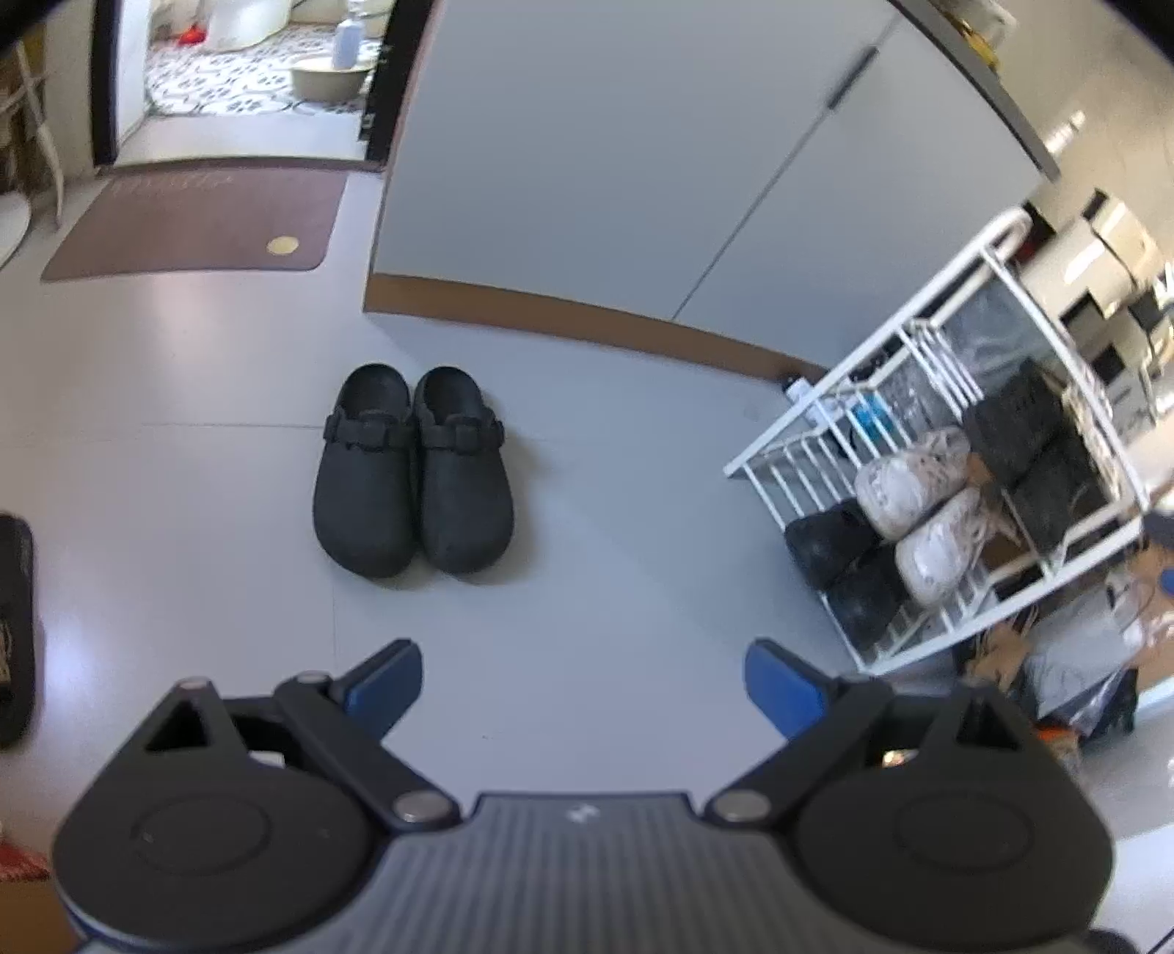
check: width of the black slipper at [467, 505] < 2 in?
No.

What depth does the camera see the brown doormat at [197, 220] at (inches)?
27.5 in.

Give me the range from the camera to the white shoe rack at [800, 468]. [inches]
36.6 in.

